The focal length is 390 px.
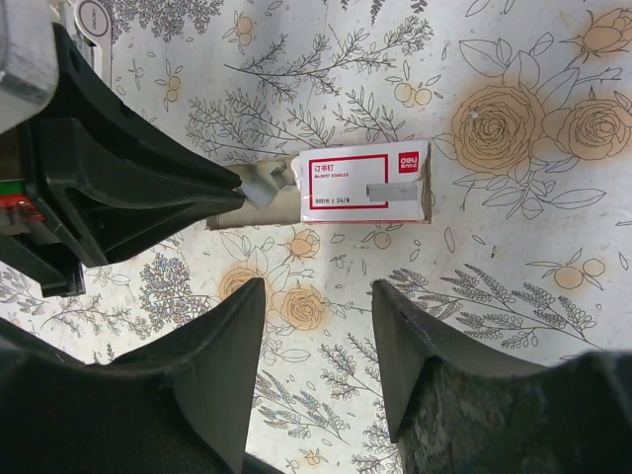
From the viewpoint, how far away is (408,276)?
20.6 cm

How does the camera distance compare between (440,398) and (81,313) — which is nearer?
(440,398)

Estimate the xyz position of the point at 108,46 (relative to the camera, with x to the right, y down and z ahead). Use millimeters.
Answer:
(-147, -135, 265)

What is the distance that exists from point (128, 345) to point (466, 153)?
27.2 cm

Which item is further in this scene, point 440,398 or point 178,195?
point 178,195

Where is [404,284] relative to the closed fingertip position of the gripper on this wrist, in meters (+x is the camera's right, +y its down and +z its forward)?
(0.046, 0.005, 0.058)

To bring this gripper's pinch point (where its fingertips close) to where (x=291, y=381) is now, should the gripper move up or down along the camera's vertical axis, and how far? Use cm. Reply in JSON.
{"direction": "down", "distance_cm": 6.9}

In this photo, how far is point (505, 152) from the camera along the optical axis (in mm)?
182

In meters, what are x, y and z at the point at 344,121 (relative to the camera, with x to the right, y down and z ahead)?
(0.013, -0.065, 0.210)

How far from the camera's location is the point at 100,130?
0.146m

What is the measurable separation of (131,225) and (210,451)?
0.443 feet

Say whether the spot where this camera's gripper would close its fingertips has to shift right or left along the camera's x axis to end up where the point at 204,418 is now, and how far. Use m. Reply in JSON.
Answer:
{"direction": "left", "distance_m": 0.021}

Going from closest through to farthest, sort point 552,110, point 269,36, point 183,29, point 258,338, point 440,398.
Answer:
point 440,398
point 258,338
point 552,110
point 269,36
point 183,29

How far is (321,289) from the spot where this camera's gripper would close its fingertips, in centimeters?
7.8

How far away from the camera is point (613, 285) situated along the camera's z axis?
0.171 m

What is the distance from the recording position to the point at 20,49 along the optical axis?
67 millimetres

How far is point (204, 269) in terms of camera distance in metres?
0.258

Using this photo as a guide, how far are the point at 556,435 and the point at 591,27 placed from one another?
19.1cm

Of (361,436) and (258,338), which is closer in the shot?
(258,338)

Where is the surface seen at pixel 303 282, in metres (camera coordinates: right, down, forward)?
(-0.009, 0.025, 0.231)

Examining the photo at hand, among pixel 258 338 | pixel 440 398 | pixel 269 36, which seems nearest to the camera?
pixel 440 398

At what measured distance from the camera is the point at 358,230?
214 millimetres

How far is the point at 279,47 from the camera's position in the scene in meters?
0.219

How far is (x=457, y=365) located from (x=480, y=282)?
0.138 meters

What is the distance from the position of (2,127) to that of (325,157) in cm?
14.3

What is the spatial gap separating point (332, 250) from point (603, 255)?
5.12 inches

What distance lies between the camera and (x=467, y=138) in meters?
0.187
